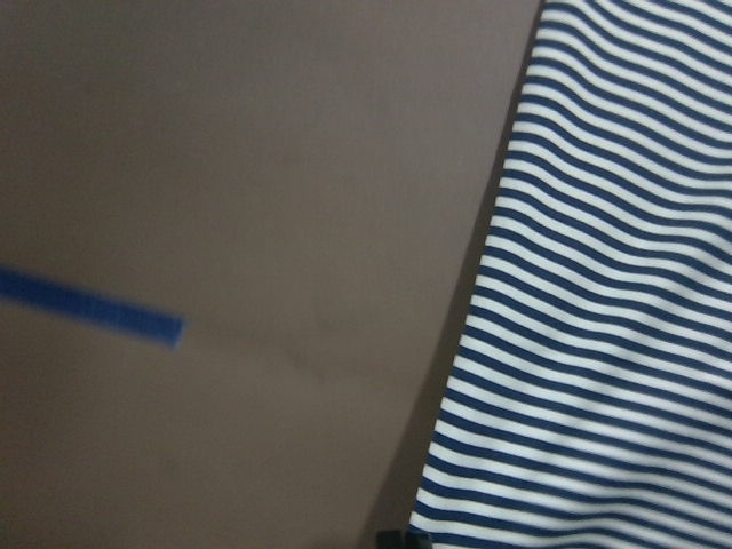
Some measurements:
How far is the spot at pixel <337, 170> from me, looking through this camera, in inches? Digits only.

7.0

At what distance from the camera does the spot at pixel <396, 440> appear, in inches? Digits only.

7.1

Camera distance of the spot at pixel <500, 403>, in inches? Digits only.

7.3

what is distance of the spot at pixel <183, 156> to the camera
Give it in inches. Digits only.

6.9

